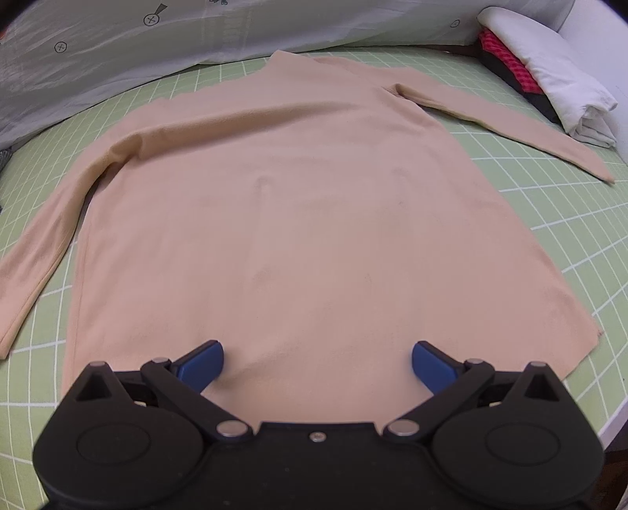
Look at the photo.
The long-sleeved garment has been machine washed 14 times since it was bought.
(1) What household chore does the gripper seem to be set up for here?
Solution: Folding laundry
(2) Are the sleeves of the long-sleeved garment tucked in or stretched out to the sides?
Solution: The sleeves are stretched out to the sides.
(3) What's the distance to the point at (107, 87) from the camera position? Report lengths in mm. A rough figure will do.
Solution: 355mm
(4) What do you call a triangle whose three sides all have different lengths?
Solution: A scalene triangle
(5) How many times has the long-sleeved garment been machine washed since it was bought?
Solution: It has been machine washed 14 times.
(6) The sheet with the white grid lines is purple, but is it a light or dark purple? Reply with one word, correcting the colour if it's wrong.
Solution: Green
